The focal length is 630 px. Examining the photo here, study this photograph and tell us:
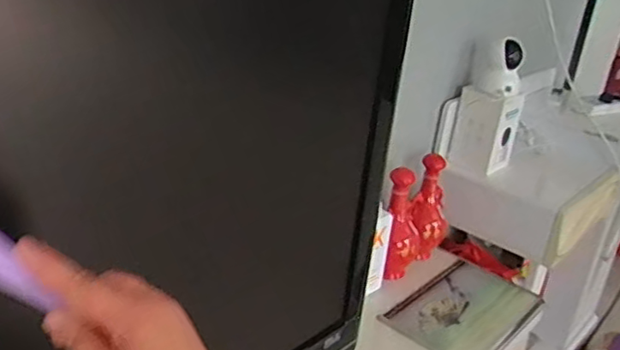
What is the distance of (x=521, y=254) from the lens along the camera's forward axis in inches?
53.09

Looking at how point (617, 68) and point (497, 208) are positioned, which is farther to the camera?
point (617, 68)

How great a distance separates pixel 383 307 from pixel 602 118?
746mm

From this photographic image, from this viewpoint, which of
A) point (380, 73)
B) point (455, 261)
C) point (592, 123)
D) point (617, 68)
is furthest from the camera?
point (617, 68)

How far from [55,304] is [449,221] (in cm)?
113.5

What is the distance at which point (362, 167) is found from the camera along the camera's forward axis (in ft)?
2.662

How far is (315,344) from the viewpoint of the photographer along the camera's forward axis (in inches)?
37.24

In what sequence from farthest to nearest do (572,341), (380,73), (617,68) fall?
(617,68) > (572,341) > (380,73)

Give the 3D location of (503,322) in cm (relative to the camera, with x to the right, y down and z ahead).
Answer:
(37.9, 28.7, 123.9)

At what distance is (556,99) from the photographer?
1644 mm

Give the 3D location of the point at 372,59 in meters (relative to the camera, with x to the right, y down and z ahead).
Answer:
(0.075, -0.137, 0.756)

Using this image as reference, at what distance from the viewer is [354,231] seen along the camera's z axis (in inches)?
34.24

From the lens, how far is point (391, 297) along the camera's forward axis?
4.107 feet

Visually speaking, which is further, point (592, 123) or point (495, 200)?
point (592, 123)

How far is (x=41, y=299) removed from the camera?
38.1cm

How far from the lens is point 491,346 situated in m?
1.236

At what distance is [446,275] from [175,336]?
3.175 feet

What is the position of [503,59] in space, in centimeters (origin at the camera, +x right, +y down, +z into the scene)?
(39.8, -23.7, 130.6)

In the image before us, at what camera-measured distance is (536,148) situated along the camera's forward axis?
4.552 ft

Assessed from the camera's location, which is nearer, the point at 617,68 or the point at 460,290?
the point at 460,290

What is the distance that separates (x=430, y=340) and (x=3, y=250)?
935 mm

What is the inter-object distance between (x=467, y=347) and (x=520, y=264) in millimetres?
307
